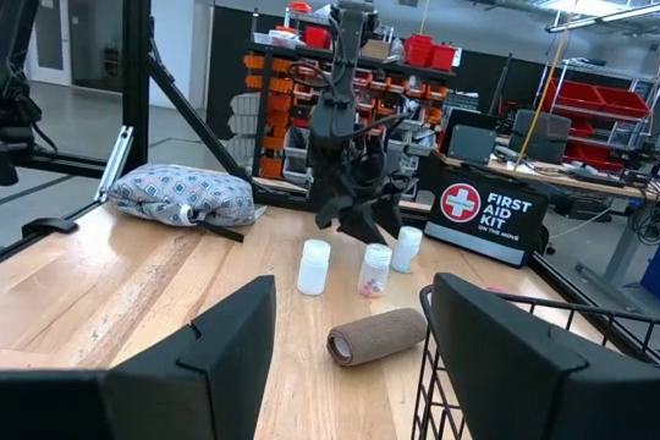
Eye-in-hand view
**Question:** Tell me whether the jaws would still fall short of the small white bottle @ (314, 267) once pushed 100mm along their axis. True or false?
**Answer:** true

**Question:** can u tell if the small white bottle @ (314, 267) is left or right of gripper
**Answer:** left

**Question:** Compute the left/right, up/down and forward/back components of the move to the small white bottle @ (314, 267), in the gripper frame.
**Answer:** left by 11mm, down by 156mm, forward by 319mm

